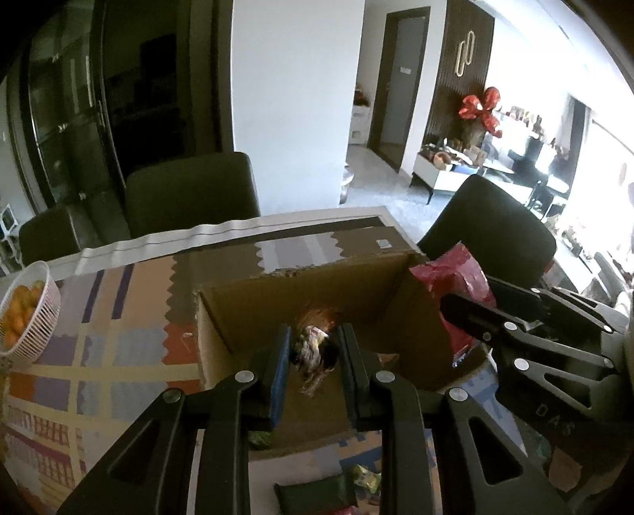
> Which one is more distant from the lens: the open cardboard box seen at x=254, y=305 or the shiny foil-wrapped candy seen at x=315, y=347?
the open cardboard box
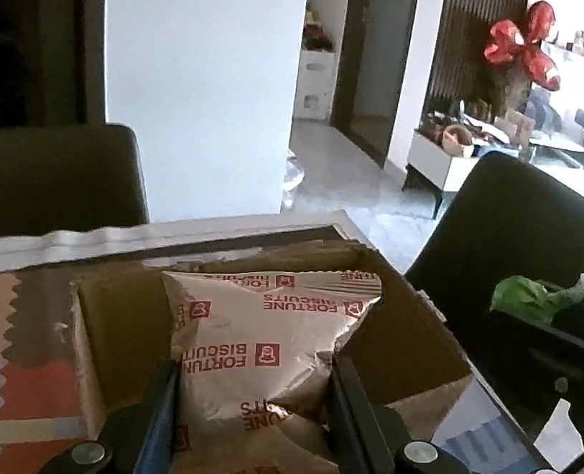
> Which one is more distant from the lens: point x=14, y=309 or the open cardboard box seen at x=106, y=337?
point x=14, y=309
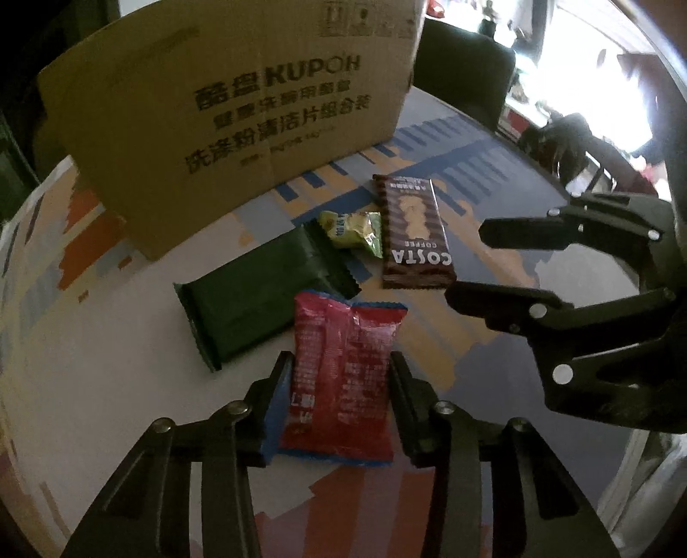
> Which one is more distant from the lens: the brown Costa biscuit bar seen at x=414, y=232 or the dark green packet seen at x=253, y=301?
the brown Costa biscuit bar
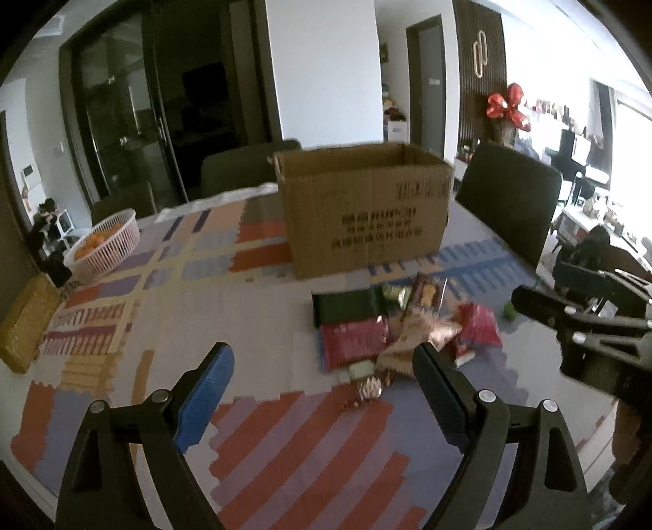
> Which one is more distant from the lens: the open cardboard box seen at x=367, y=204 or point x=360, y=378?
the open cardboard box seen at x=367, y=204
